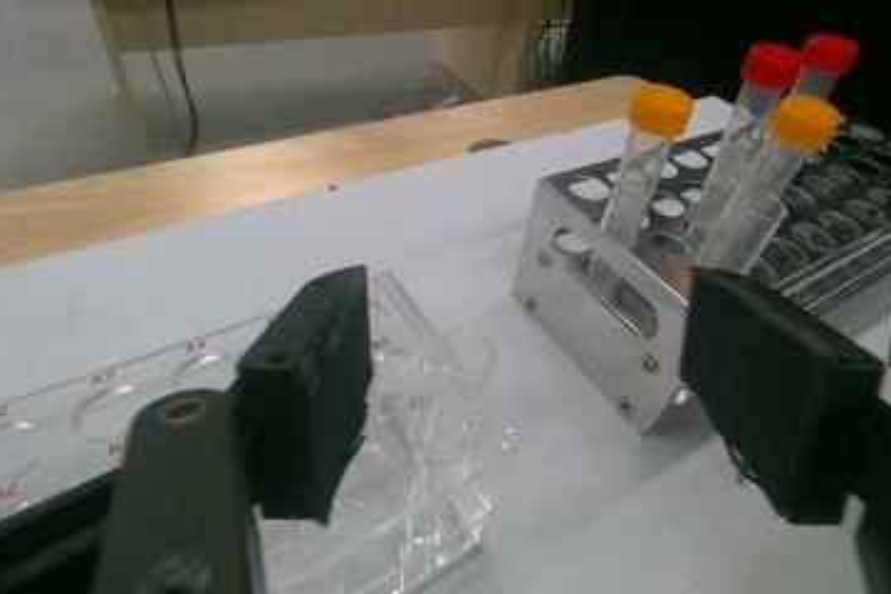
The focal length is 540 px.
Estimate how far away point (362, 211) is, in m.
0.328
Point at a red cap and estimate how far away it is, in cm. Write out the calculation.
Pixel: (768, 68)
Edge pixels: (748, 57), (797, 73)
Apparent size = √((797 - 748)² + (73 - 57)²) = 52 px
Actual size ≈ 2.0 cm
Distance = focal length × actual size / apparent size = 540 × 2.0 / 52 = 20.8 cm
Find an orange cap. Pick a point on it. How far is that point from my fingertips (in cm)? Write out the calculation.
Where the fingertips would meet: at (520, 306), depth ≈ 11.2 cm
Orange cap: at (659, 110), depth ≈ 18.6 cm
Forward = object depth - fingertip depth = 18.6 - 11.2 = 7.4 cm
Right of the fingertips ≈ 5.5 cm
Down from the fingertips ≈ -6.7 cm
Distance = √(forward² + right² + down²) = √(7.4² + 5.5² + (-6.7)²) = 11.4 cm
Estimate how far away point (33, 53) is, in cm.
190.2
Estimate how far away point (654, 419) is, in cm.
23.1
